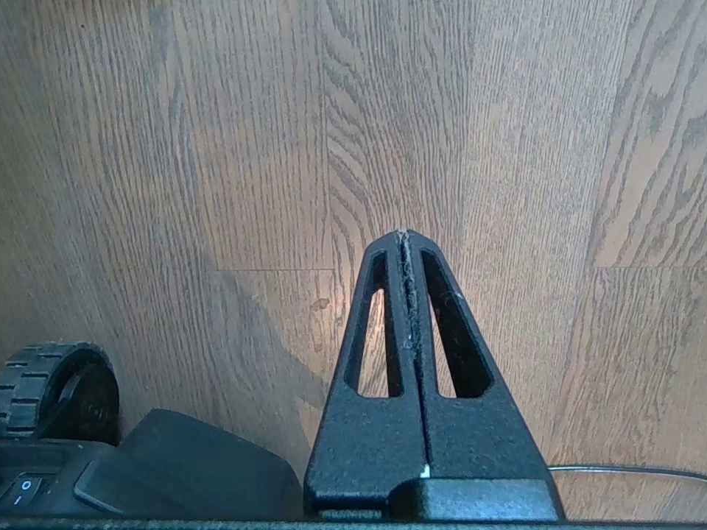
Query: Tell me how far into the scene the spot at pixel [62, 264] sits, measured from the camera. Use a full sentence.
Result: Looking through the camera, the spot at pixel [62, 264] is about 488 mm away.
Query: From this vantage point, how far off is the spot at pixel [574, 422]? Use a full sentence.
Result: Measured from the camera, the spot at pixel [574, 422] is 528 mm away.
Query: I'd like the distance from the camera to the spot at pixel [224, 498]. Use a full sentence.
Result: Along the camera's viewing axis, the spot at pixel [224, 498] is 420 mm out.
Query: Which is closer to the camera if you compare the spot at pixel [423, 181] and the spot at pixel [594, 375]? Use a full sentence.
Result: In the comparison between the spot at pixel [423, 181] and the spot at pixel [594, 375], the closer to the camera is the spot at pixel [423, 181].
